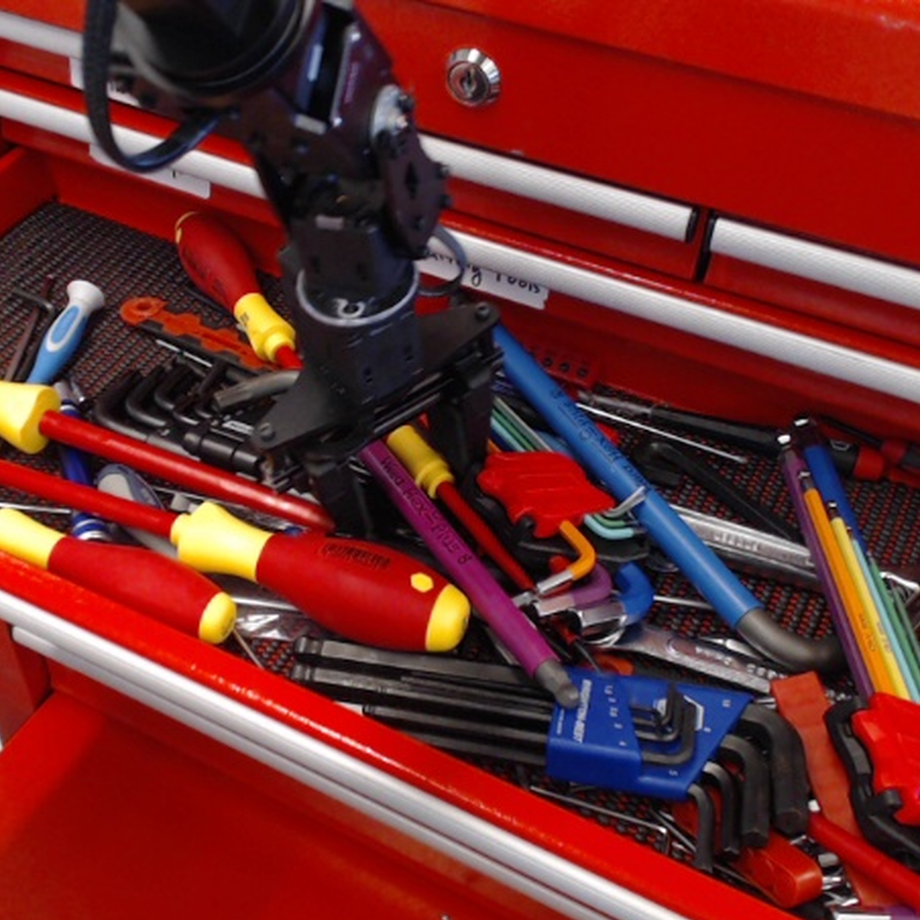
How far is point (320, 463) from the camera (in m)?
0.434
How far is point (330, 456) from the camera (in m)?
0.440
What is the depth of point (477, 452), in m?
0.480
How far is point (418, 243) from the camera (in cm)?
38.1
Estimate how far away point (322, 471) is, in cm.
43.3
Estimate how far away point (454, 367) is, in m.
0.453
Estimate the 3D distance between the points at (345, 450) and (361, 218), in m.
0.103
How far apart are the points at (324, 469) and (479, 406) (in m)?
0.066
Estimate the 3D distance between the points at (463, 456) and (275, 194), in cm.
14.8
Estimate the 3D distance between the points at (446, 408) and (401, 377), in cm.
5.1
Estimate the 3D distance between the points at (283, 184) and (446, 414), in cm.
12.8
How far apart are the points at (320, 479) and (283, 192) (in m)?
0.103
